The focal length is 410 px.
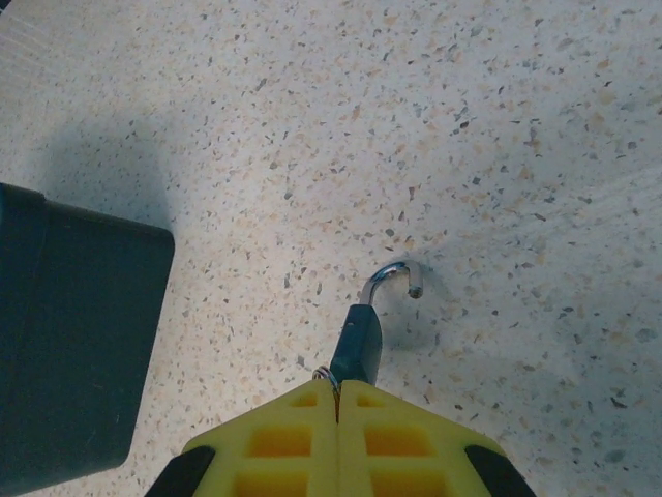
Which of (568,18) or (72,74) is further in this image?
(72,74)

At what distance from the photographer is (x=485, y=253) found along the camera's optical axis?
0.124 meters

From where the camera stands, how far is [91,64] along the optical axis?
29.6 cm

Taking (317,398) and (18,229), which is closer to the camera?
(317,398)

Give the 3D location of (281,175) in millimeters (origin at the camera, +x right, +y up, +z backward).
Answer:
(-22, 33, -175)

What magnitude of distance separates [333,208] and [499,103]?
0.068 meters

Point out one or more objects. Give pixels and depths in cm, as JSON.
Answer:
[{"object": "padlock", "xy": [359, 341], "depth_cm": 10.2}, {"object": "dark box", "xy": [62, 331], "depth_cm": 16.5}]

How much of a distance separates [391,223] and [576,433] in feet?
0.267

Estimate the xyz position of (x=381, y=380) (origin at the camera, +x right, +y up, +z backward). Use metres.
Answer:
(0.016, -0.043, -0.136)

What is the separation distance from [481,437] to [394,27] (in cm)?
14.8

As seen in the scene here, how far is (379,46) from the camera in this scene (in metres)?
0.158

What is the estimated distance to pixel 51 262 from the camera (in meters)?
0.158

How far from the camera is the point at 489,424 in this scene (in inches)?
4.56

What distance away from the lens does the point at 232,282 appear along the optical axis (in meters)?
0.181

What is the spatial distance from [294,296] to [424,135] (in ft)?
0.255

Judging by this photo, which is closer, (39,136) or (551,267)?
(551,267)

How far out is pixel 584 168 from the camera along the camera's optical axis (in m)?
0.113

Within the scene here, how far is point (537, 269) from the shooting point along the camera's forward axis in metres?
0.116
